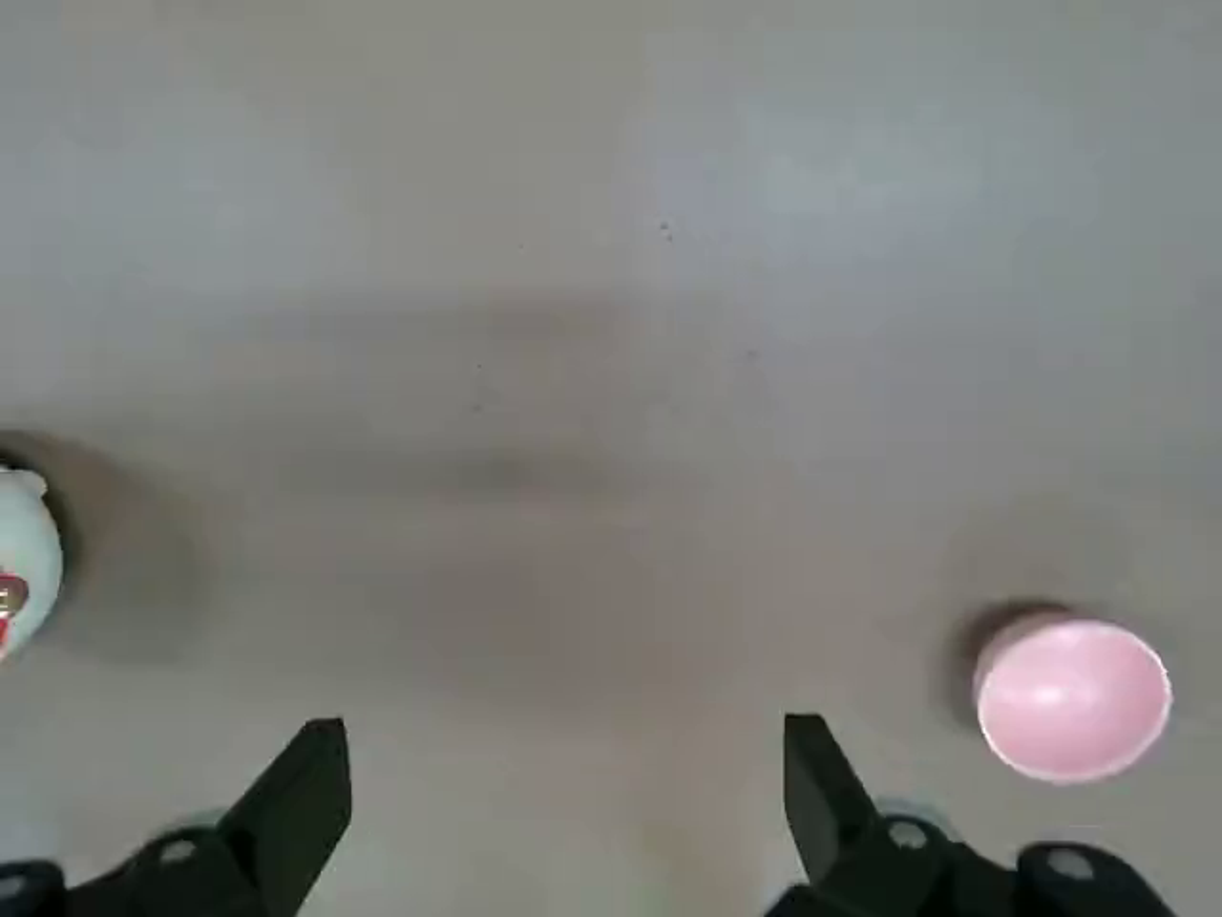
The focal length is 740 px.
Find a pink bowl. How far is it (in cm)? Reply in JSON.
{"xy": [1074, 700], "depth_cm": 50.0}
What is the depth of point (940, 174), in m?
0.447
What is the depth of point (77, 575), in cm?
59.4
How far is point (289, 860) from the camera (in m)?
0.116
